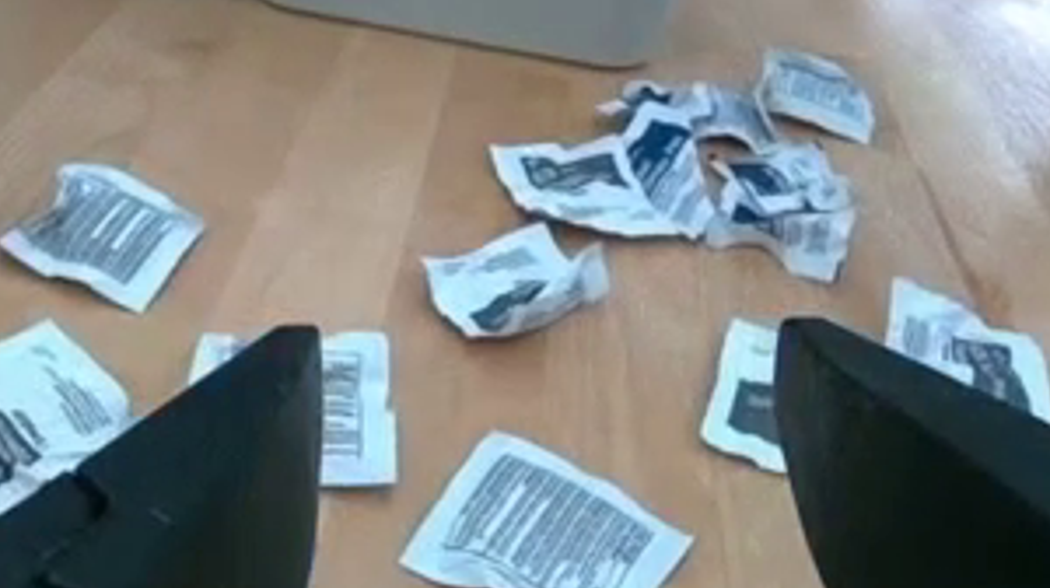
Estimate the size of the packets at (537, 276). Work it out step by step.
Real size ~ 5.2 cm
Opposite edges: (436, 307), (603, 256)
Size in pixels = sqrt((603 - 436)**2 + (307 - 256)**2) = 175 px
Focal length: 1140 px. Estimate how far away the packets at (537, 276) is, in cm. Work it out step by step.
Distance = focal length * real size / size in pixels = 1140 * 5.2 / 175 = 33.9 cm
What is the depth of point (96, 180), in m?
0.344
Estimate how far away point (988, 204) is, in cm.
42.8
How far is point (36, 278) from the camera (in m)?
0.316
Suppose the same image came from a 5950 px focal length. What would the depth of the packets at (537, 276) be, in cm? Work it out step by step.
Distance = focal length * real size / size in pixels = 5950 * 5.2 / 175 = 176.8 cm
